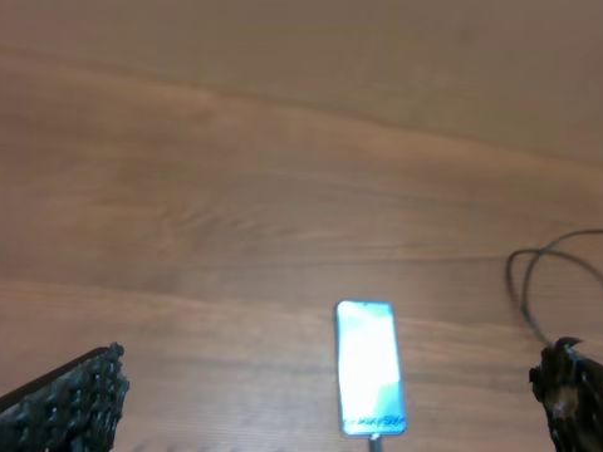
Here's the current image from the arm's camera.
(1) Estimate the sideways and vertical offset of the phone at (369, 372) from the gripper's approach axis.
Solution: Shift 2.4 inches to the right and 11.9 inches down.
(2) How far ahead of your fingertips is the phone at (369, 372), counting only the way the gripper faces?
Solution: 11.6 inches in the pointing direction.
